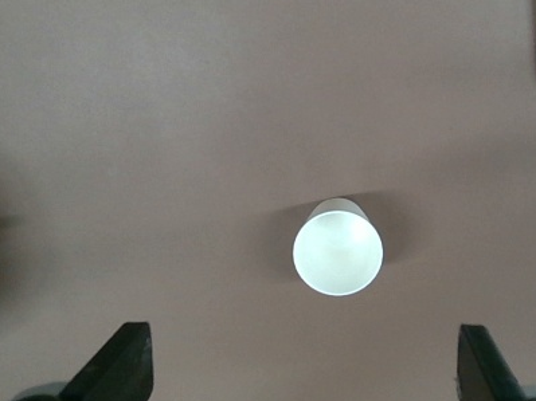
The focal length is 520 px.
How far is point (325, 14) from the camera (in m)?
0.491
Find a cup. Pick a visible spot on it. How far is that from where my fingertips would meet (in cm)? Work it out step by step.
Where the fingertips would meet: pixel (304, 352), depth ≈ 16.4 cm
Cup: pixel (337, 243), depth ≈ 44.9 cm
Ahead = object depth - fingertip depth = 44.9 - 16.4 = 28.5 cm
Right of the fingertips ≈ 1.1 cm
Down from the fingertips ≈ 1.3 cm
Distance = sqrt(ahead^2 + right^2 + down^2) = sqrt(28.5^2 + 1.1^2 + 1.3^2) = 28.6 cm
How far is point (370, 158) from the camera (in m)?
0.517
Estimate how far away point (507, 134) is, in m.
0.512
